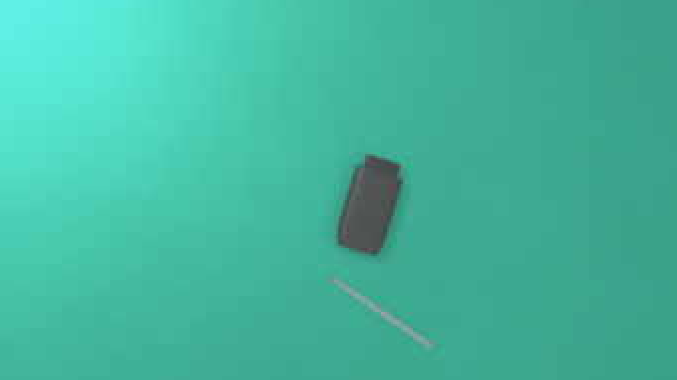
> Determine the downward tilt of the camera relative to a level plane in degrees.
roughly 83 deg
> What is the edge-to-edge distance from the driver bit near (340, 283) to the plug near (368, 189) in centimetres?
roughly 1.5 centimetres
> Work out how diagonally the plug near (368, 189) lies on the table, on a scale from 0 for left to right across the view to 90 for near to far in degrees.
roughly 73 deg
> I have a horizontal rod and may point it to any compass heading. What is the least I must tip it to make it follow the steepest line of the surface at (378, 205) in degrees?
roughly 1 deg
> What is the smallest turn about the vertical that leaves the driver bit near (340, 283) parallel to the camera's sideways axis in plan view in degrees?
roughly 36 deg
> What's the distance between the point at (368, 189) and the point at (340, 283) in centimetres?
roughly 4.9 centimetres
